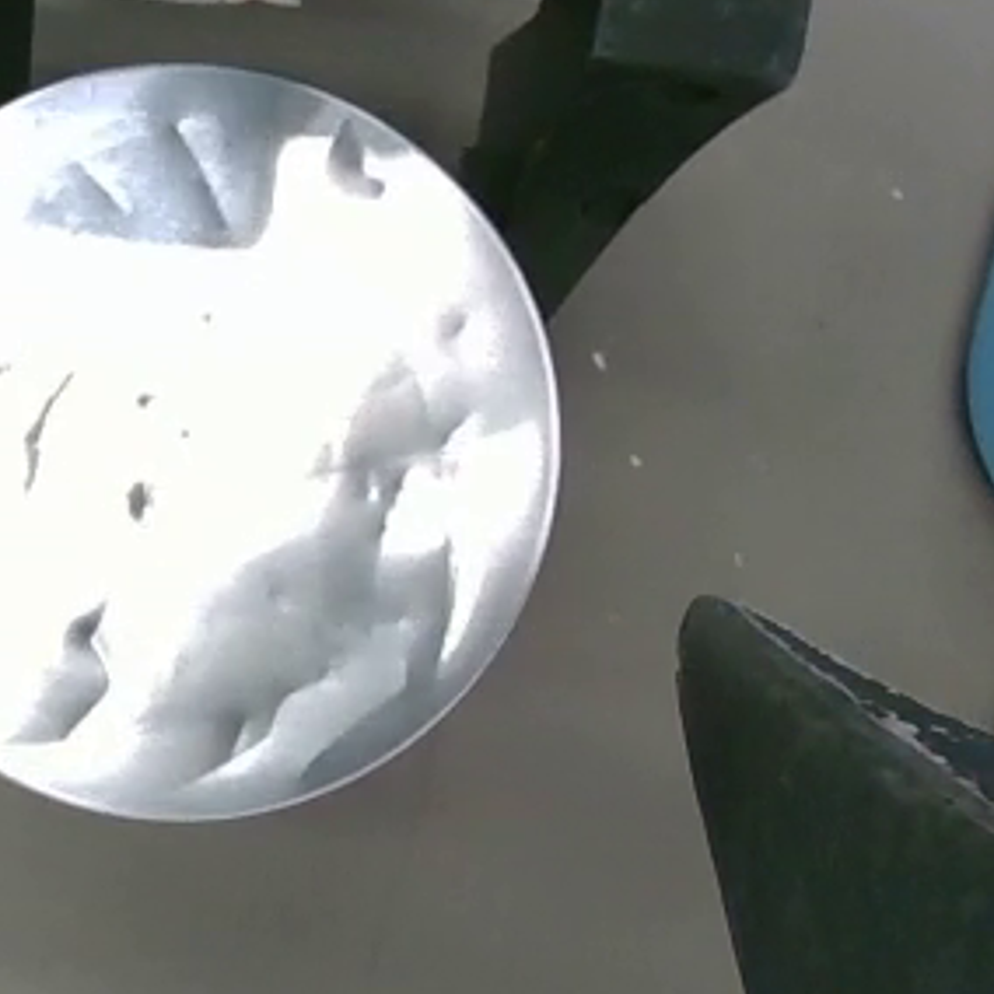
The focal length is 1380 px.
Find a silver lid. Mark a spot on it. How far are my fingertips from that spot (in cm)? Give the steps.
Where the fingertips would meet: at (266, 653), depth ≈ 14.9 cm
Silver lid: at (180, 404), depth ≈ 15.3 cm
Ahead = object depth - fingertip depth = 15.3 - 14.9 = 0.4 cm
Right of the fingertips ≈ -1.0 cm
Down from the fingertips ≈ -2.7 cm
Distance = sqrt(ahead^2 + right^2 + down^2) = sqrt(0.4^2 + (-1.0)^2 + (-2.7)^2) = 2.9 cm
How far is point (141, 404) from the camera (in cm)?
15.3
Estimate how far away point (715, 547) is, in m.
0.26
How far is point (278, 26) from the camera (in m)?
0.26
